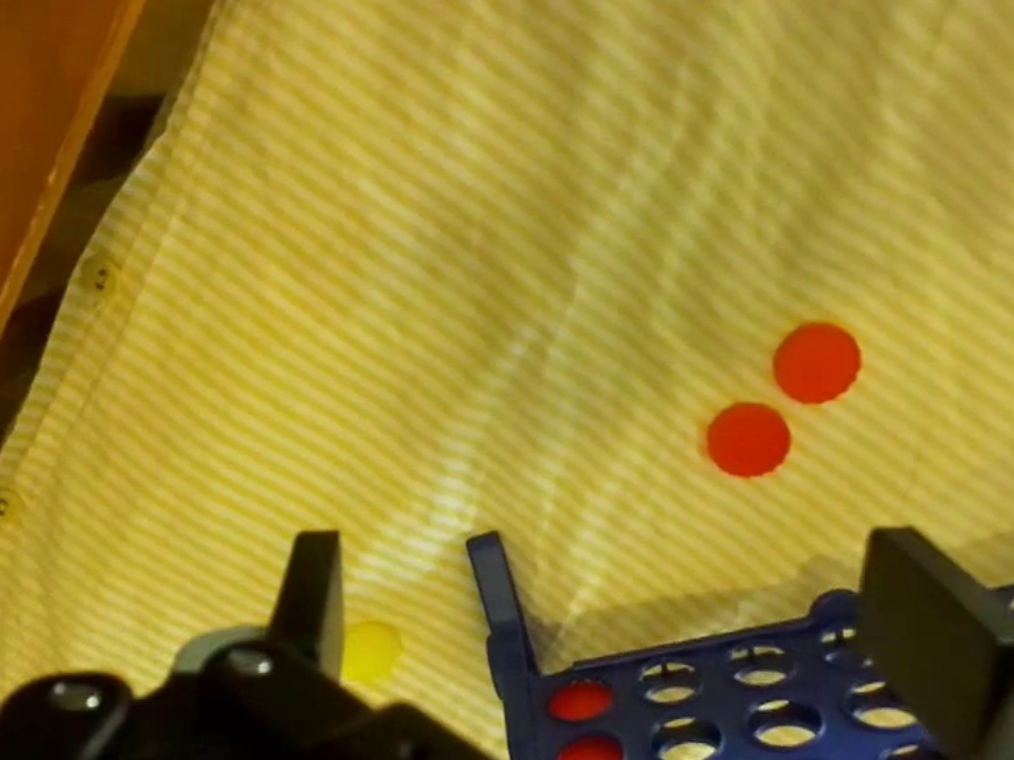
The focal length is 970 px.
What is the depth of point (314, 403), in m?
0.389
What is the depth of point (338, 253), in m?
0.367
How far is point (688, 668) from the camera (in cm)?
37.8
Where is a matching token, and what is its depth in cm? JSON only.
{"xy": [818, 363], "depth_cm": 37.5}
